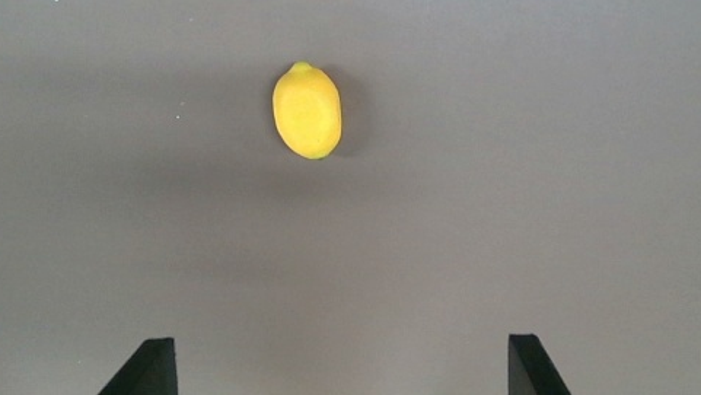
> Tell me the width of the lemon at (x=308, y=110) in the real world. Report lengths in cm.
6.4 cm
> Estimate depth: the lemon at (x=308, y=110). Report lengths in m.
0.501 m
